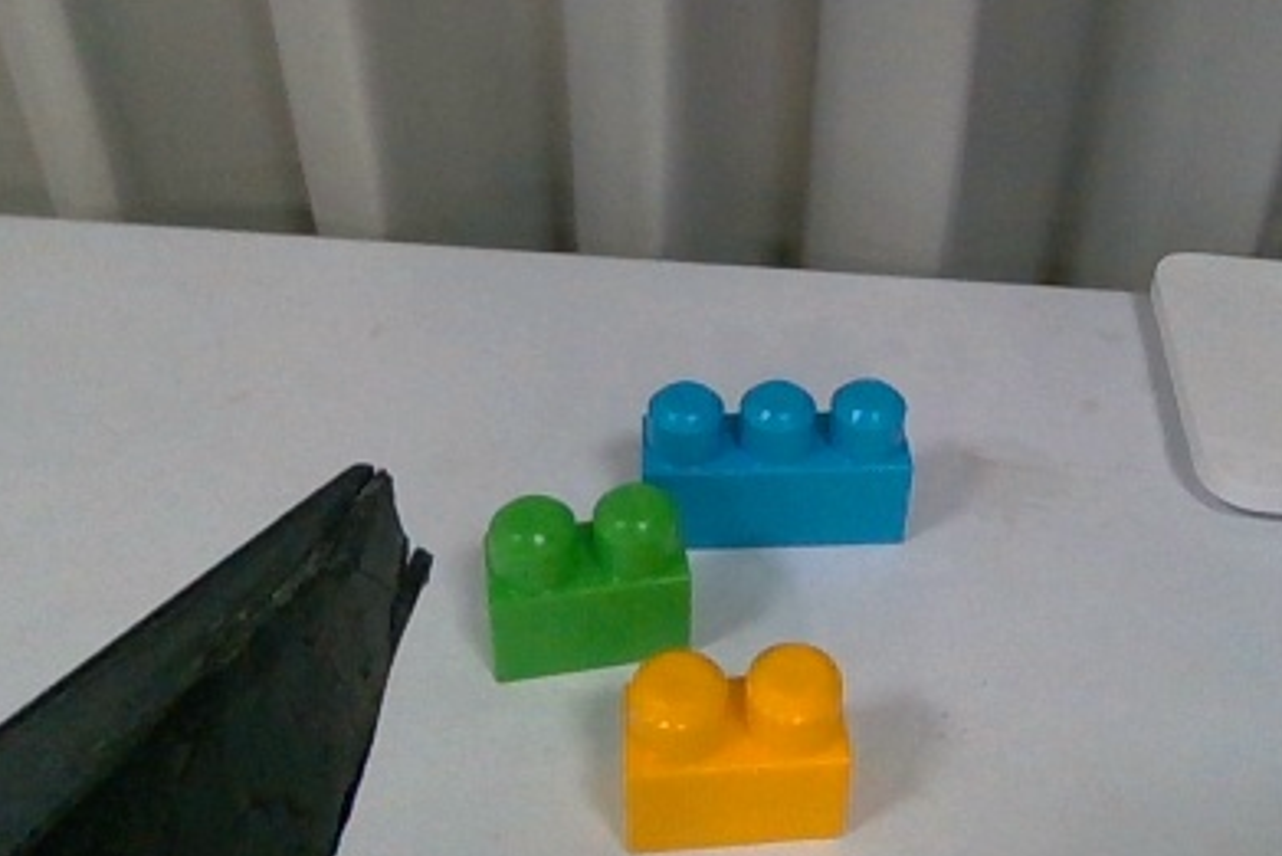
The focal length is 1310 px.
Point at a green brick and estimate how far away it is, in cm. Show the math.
Location: (588, 595)
Edge pixels: (487, 592), (685, 568)
Size in the image = sqrt((685 - 487)^2 + (592 - 568)^2) = 199 px
Actual size: about 6.3 cm
Distance from the camera = focal length * actual size / size in the image = 1310 * 6.3 / 199 = 41.5 cm
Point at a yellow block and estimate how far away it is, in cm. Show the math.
Location: (726, 759)
Edge pixels: (625, 753), (847, 740)
Size in the image = sqrt((847 - 625)^2 + (753 - 740)^2) = 222 px
Actual size: about 6.2 cm
Distance from the camera = focal length * actual size / size in the image = 1310 * 6.2 / 222 = 36.6 cm
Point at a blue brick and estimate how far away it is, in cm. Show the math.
Location: (778, 473)
Edge pixels: (644, 464), (909, 464)
Size in the image = 909 - 644 = 265 px
Actual size: about 9.5 cm
Distance from the camera = focal length * actual size / size in the image = 1310 * 9.5 / 265 = 47.0 cm
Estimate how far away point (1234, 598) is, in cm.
48.4
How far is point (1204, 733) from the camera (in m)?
0.430
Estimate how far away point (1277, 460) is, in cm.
52.5
